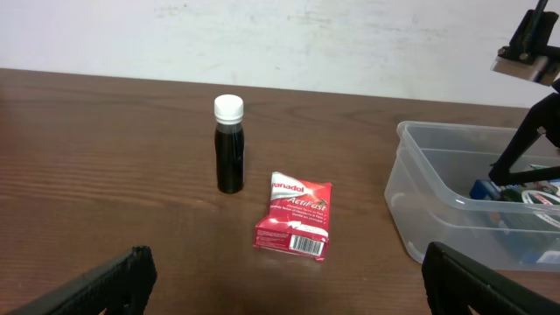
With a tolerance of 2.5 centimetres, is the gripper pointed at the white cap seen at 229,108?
no
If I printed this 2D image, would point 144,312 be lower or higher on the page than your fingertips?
lower
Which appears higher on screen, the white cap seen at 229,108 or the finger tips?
the white cap seen at 229,108
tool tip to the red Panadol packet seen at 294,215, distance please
18.1 centimetres
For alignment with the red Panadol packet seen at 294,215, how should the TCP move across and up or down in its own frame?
right 1.2 centimetres, then down 9.9 centimetres
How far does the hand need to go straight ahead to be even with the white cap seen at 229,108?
20.5 centimetres
